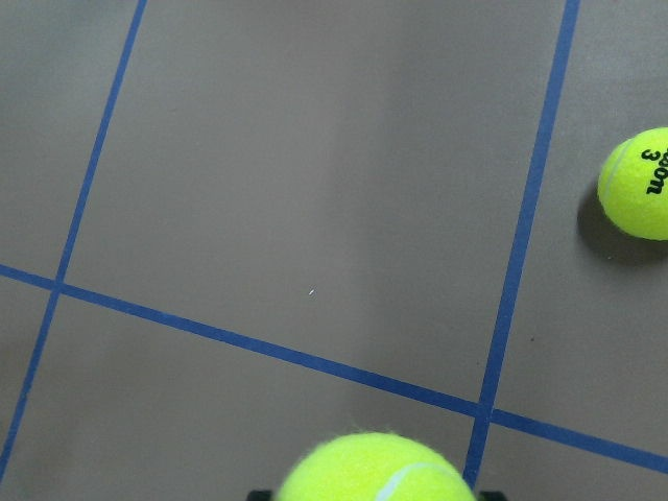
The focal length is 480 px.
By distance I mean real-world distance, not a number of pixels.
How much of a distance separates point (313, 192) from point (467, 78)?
0.496ft

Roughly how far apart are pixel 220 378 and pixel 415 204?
21.2cm

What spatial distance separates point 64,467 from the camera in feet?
1.384

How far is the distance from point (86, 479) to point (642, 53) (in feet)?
1.830

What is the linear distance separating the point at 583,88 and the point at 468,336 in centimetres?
20.1

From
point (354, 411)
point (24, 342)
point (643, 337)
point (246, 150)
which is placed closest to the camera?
point (643, 337)

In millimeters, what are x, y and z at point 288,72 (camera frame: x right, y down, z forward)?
(-40, -156, 426)

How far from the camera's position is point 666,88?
0.337m

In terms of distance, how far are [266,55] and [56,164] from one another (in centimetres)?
24.0

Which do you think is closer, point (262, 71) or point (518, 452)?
point (518, 452)

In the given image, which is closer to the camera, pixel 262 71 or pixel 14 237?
pixel 262 71

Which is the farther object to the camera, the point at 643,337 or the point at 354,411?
the point at 354,411

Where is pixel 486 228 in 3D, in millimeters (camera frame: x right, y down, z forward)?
(113, -15, 356)

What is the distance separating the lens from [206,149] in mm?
436

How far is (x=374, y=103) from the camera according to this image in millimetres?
398

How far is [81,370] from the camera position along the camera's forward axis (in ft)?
1.423

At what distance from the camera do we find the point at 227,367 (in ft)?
1.297

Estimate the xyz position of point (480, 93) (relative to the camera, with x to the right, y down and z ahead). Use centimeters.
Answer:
(11.4, -12.1, 37.4)

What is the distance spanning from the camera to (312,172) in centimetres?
40.3

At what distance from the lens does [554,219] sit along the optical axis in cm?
34.4

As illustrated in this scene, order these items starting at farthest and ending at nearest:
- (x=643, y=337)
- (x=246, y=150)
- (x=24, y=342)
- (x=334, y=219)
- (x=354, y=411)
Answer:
(x=24, y=342), (x=246, y=150), (x=334, y=219), (x=354, y=411), (x=643, y=337)

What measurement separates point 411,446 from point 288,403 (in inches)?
9.28

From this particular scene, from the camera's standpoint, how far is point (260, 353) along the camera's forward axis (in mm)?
390
